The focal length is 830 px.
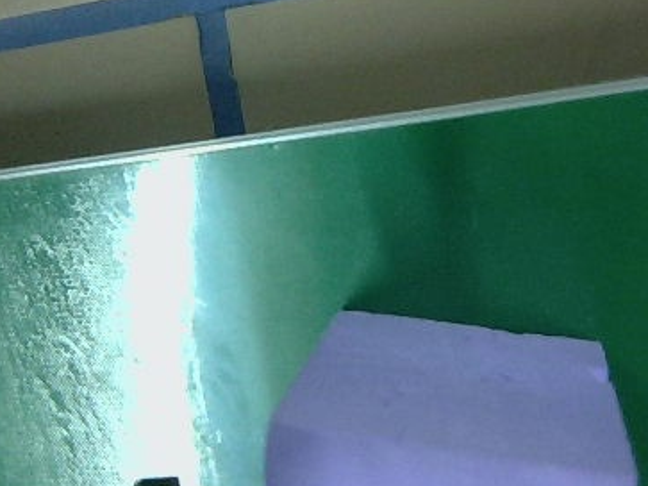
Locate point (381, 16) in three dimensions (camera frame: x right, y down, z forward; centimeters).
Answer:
(1.7, -6.6, 23.9)

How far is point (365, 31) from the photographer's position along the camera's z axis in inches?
9.49

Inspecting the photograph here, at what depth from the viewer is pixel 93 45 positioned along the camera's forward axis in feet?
0.858

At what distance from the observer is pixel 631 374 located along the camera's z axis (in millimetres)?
180

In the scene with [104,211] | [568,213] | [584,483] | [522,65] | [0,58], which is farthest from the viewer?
[0,58]

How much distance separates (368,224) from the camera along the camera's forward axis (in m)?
0.186

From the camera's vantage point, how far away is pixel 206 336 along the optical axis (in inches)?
7.95

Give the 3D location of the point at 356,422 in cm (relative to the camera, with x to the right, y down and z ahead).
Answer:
(0.6, 3.3, 15.5)

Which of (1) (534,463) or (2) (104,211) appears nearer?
(1) (534,463)

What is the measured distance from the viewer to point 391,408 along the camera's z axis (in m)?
0.159

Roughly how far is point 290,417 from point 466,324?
0.050 meters

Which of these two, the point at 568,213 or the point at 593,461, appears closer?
the point at 593,461

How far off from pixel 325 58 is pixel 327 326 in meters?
0.091

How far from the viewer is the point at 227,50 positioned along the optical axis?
251 millimetres

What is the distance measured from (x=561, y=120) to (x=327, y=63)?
0.310ft

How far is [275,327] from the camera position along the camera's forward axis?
0.198 m

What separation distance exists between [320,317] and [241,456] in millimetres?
42

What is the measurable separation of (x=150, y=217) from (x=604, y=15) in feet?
0.444

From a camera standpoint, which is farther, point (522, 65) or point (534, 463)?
point (522, 65)

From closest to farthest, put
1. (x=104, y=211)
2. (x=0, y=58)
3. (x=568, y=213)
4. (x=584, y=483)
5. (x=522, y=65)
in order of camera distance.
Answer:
(x=584, y=483) < (x=568, y=213) < (x=104, y=211) < (x=522, y=65) < (x=0, y=58)

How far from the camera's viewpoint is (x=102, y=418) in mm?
214

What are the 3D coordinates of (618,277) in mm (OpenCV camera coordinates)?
(64, 8, 176)

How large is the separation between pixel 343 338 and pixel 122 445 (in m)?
0.070
